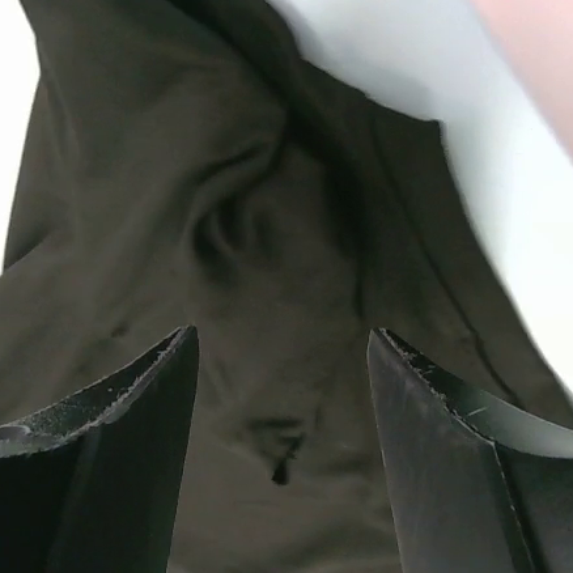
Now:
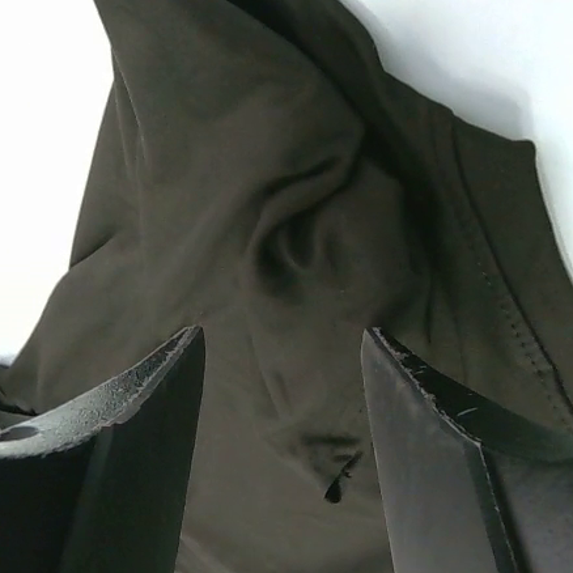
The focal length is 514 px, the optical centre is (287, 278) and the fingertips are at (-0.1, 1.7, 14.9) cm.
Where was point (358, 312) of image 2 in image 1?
[291, 292]
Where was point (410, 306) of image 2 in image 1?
[340, 284]
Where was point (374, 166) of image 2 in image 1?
[299, 150]
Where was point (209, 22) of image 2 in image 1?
[132, 11]
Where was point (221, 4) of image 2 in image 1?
out of view
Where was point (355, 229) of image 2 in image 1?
[285, 211]
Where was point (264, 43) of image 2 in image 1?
[187, 31]
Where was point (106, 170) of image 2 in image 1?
[37, 166]
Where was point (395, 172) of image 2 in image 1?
[319, 154]
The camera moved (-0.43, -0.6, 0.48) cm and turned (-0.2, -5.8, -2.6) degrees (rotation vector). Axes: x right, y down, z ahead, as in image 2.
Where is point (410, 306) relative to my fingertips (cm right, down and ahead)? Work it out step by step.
In image 1: (340, 284)
Lens distortion: small
With the camera's turn undone = (340, 284) rotated by (0.2, 5.8, 2.6) degrees = (393, 286)
Shift in y = 286 - 306 = -20 px
Pixels from centre = 286 - 278 = 8 px
Depth = (focal length * move down - pixels from centre * move ahead) / shift = (514 * (-0.6) - 8 * 0.48) / (-20) = (-308.4 - 3.84) / (-20) = -312.24 / (-20) = 15.6 cm
Right of the camera = (x - centre x) * depth / focal length = (410 - 287) * 15.6 / 514 = 3.7 cm
Down from the camera = (y - centre y) * depth / focal length = (306 - 278) * 15.6 / 514 = 0.8 cm
From the fingertips = (right, down, depth) - fingertips = (3.7, 0.8, 15.6) - (-0.1, 1.7, 14.9) = (3.8, -0.9, 0.7) cm
Is that point where the fingertips would close? maybe
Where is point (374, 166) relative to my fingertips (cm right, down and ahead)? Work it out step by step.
In image 1: (299, 150)
Lens distortion: small
With the camera's turn undone = (299, 150) rotated by (0.2, 5.8, 2.6) degrees = (357, 149)
Shift in x = 357 - 374 = -17 px
Pixels from centre = 357 - 287 = 70 px
Depth = (focal length * move right - pixels from centre * move ahead) / shift = (514 * (-0.43) - 70 * 0.48) / (-17) = (-221.02 - 33.6) / (-17) = -254.62 / (-17) = 15.0 cm
Right of the camera = (x - centre x) * depth / focal length = (374 - 287) * 15.0 / 514 = 2.5 cm
Down from the camera = (y - centre y) * depth / focal length = (166 - 278) * 15.0 / 514 = -3.3 cm
From the fingertips = (right, down, depth) - fingertips = (2.5, -3.3, 15.0) - (-0.1, 1.7, 14.9) = (2.6, -5.0, 0.1) cm
Is that point where the fingertips would close? no
